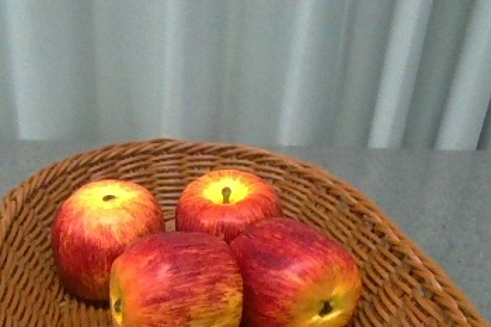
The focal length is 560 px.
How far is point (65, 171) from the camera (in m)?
0.399
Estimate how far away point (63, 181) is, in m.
0.396
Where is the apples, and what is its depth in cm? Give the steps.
Location: (177, 296)
Opposite edges: (110, 298), (241, 298)
Size in pixels = 241 - 110 = 131 px
Real size ≈ 6.6 cm
Depth = focal length × real size / size in pixels = 560 × 6.6 / 131 = 28.2 cm
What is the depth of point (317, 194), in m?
0.389
